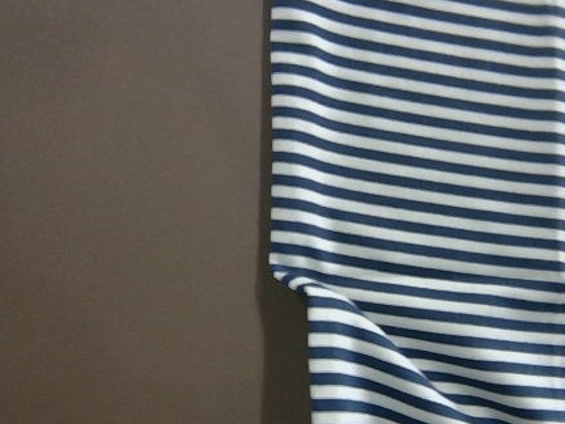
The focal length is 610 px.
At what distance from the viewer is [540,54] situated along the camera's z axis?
188 millimetres

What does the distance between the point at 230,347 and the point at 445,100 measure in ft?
0.319

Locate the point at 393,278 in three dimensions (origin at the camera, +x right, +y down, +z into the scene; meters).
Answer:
(0.033, 0.020, 0.179)

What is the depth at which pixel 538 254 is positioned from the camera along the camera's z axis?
7.19 inches

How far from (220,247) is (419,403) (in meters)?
0.073

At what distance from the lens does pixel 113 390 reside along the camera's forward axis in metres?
0.171

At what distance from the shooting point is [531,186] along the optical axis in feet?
0.604

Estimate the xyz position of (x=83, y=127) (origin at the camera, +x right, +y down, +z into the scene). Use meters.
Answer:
(-0.057, -0.024, 0.175)

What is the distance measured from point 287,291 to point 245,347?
0.020 metres

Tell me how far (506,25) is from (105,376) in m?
0.159

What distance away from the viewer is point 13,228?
6.78 inches

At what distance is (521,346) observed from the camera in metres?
0.180

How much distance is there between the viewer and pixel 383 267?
0.588ft

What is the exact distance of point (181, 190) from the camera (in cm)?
17.6

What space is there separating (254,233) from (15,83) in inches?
3.17

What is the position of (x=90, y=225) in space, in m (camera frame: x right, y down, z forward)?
(-0.054, 0.004, 0.174)

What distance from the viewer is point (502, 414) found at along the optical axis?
17.8 centimetres

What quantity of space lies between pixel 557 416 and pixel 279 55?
0.135 m
